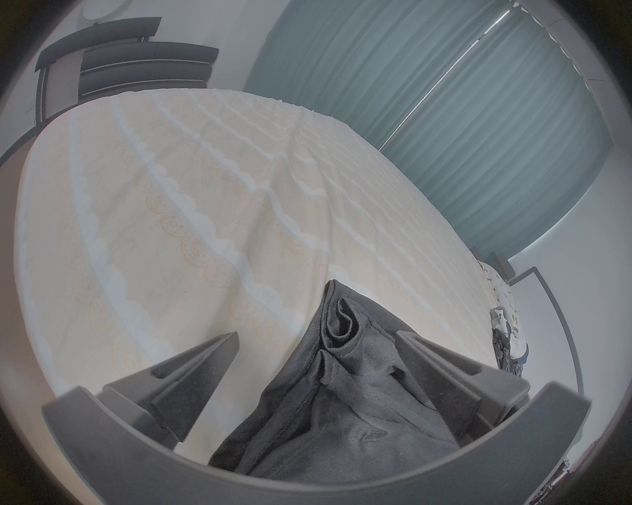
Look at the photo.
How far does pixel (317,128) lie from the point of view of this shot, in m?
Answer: 0.499 metres
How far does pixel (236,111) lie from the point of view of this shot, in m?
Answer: 0.282 metres
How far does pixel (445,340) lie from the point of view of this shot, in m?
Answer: 0.215 metres
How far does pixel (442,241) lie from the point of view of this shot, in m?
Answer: 0.533 metres
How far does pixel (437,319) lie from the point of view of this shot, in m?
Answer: 0.234 metres
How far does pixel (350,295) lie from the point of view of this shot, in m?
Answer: 0.141 metres
